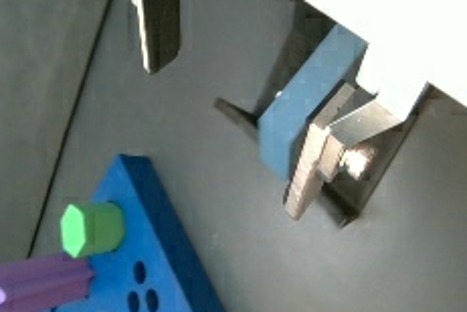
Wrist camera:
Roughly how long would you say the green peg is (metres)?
approximately 0.063 metres
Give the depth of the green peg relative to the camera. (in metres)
approximately 0.310 metres
